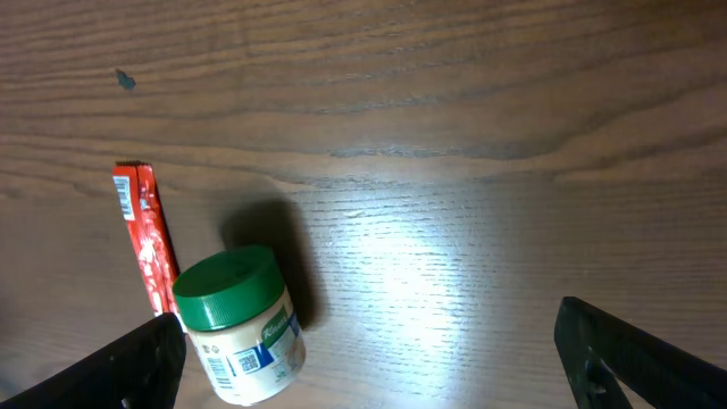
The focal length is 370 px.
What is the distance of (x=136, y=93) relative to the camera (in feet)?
0.802

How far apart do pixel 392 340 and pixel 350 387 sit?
65 millimetres

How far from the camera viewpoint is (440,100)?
0.645ft

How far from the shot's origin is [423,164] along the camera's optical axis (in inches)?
8.33

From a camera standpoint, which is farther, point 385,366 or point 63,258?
point 63,258

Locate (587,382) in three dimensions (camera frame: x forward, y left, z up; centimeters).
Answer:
(8.2, -5.1, -4.1)

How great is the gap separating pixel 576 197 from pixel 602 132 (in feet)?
0.116

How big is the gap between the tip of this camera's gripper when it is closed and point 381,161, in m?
0.137

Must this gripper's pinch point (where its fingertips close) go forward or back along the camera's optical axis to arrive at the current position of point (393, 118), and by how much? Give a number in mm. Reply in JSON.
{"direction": "forward", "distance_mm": 112}

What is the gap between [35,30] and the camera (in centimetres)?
24.7

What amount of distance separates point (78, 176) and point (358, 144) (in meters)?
0.230

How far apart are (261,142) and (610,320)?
0.205 meters

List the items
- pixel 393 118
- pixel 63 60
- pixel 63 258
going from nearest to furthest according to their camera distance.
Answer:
pixel 393 118, pixel 63 60, pixel 63 258

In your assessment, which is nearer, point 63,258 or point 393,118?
point 393,118

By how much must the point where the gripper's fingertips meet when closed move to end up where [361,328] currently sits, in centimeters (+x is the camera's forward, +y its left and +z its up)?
(17.3, -0.1, -5.7)

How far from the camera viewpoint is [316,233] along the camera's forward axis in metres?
0.248

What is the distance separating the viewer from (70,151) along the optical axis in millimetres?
278

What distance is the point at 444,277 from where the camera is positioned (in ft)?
0.770

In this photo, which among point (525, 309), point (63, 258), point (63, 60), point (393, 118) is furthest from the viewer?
point (63, 258)

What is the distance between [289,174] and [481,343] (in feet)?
0.556

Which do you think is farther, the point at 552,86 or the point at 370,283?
the point at 370,283

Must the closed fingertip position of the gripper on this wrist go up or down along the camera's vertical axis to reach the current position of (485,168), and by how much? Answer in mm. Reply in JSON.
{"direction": "up", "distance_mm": 54}

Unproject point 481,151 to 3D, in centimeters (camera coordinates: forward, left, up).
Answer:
(20.1, -6.6, 2.8)

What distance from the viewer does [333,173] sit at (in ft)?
0.750

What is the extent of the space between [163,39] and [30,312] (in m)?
0.338

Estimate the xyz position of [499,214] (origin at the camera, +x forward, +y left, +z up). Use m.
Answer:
(0.211, -0.080, -0.006)

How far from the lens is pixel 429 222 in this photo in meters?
0.224
